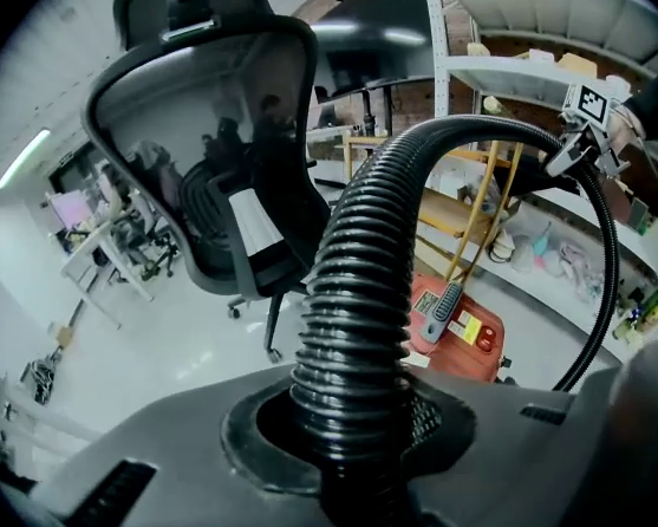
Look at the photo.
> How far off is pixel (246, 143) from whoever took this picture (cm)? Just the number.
35.9
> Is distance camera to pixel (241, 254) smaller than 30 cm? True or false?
False.
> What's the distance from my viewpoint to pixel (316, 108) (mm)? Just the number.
1555
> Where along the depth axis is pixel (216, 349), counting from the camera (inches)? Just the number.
32.4
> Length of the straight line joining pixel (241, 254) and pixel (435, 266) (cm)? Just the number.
93.2
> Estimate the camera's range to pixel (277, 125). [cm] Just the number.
37.1
